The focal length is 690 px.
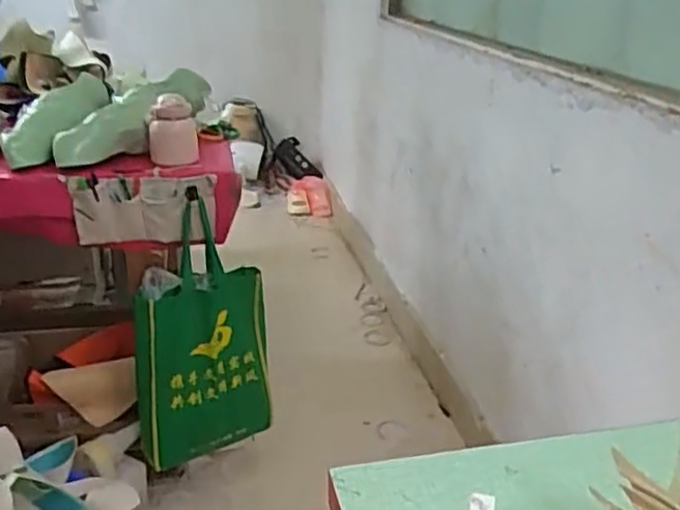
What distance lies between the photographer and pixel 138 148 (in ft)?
4.64

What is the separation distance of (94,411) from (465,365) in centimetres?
94.7

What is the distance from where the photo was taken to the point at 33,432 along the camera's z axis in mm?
1585

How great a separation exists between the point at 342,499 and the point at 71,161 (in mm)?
975

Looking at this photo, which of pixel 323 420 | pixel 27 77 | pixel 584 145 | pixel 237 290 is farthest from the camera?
pixel 323 420

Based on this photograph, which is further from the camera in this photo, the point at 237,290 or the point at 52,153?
the point at 237,290

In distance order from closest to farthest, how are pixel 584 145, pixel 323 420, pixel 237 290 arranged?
pixel 584 145 < pixel 237 290 < pixel 323 420

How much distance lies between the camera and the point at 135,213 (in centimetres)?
137.0

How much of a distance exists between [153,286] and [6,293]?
129.6 centimetres

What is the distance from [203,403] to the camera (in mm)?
1470

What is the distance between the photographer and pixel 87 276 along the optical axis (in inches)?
90.55

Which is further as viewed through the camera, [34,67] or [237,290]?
[34,67]

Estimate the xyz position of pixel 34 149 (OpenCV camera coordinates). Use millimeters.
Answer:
(-612, -211, 1377)

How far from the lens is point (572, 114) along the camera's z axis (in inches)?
49.73

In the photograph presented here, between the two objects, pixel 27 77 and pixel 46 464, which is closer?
pixel 46 464

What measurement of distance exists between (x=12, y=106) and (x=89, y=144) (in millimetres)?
388

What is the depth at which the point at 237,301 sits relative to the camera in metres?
1.46

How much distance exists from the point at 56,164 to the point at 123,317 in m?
0.72

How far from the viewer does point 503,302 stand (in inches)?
65.21

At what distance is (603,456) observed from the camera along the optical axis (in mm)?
607

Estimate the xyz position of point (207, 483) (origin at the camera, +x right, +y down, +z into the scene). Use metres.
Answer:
(-0.310, 0.535, 1.608)

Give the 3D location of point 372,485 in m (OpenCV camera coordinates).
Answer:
(0.028, 0.196, 0.585)

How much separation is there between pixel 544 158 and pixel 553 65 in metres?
0.18
